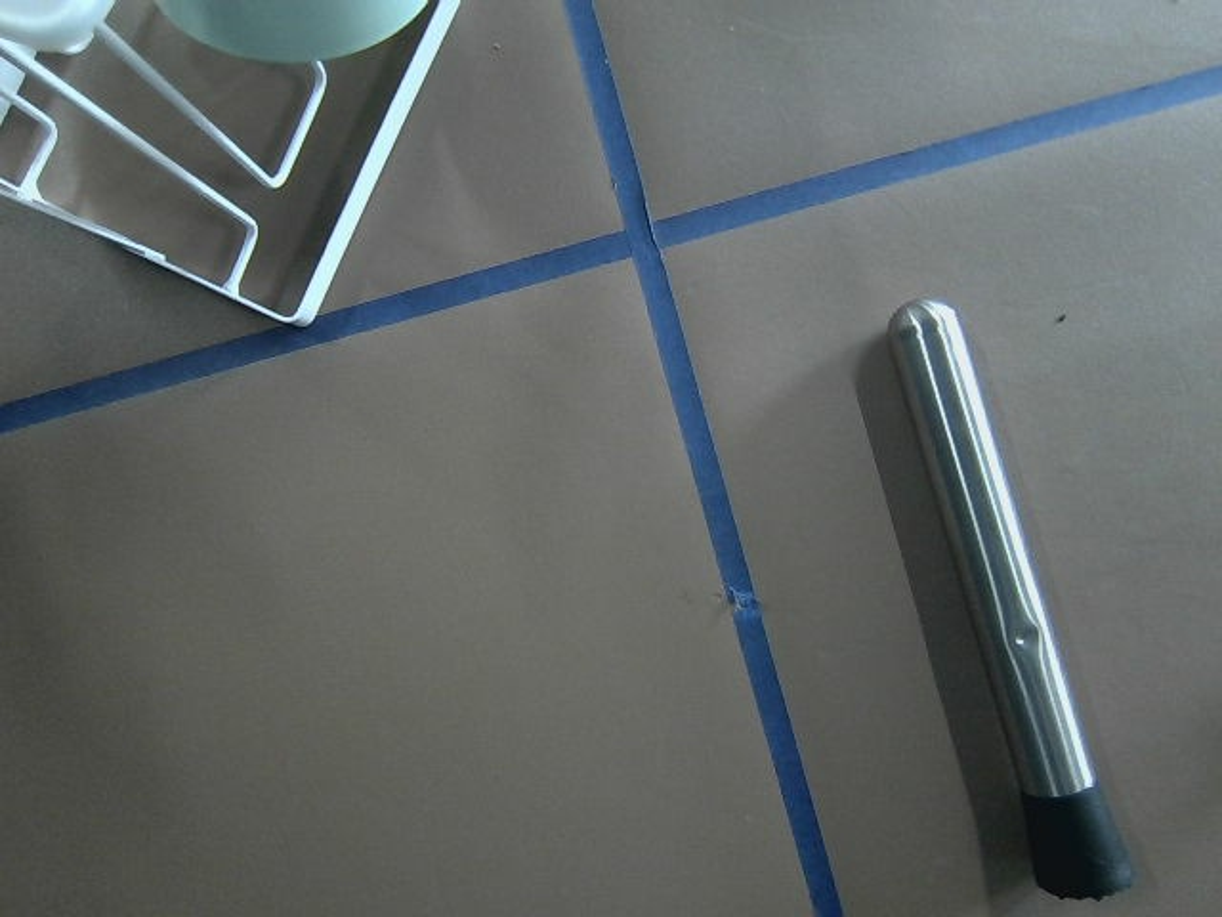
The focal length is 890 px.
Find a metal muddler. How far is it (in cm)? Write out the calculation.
Pixel: (993, 572)
Edges: (970, 611), (1041, 589)
Span in pixels = sqrt((1041 - 970)^2 + (611 - 589)^2) = 74 px
Real span ≈ 2.4 cm
Distance = focal length * real span / span in pixels = 890 * 2.4 / 74 = 28.9 cm
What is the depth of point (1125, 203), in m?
0.315
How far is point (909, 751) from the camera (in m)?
0.318
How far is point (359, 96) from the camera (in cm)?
31.0
